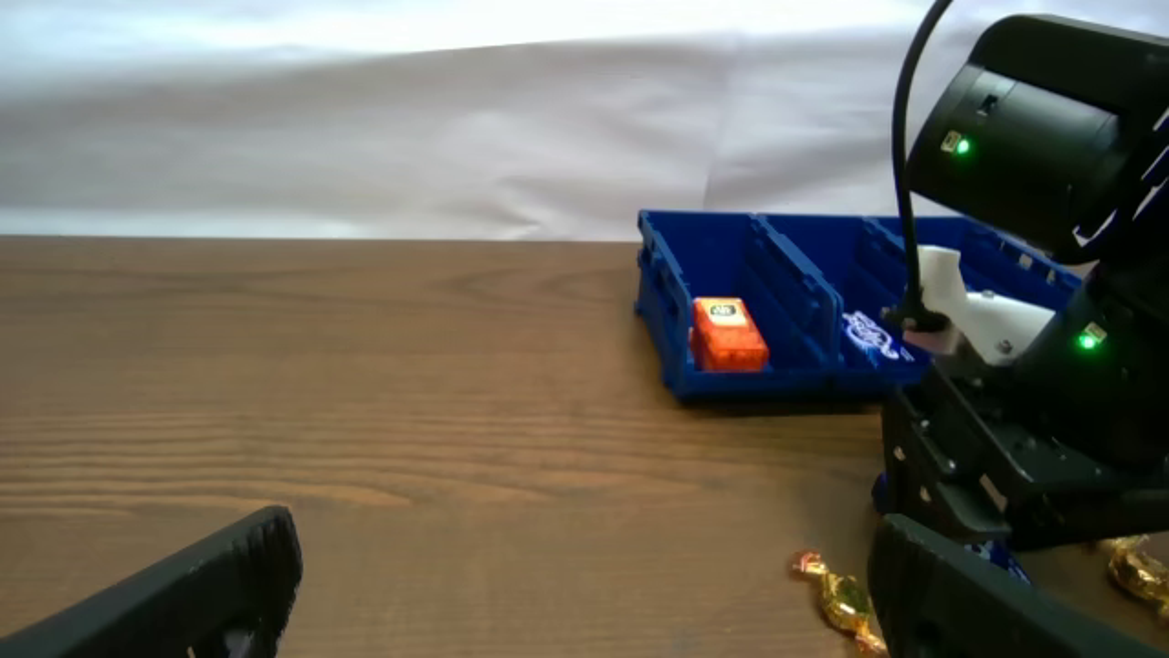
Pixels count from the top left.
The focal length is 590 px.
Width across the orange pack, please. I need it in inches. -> approximately 1.8 inches
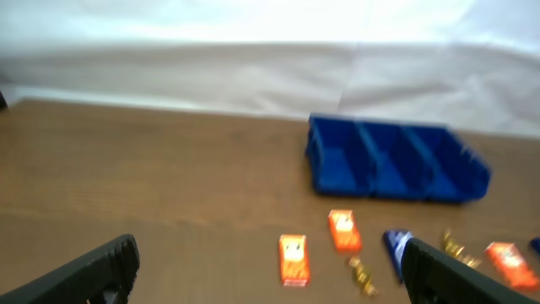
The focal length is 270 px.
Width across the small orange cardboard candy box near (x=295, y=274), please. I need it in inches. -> approximately 1.5 inches
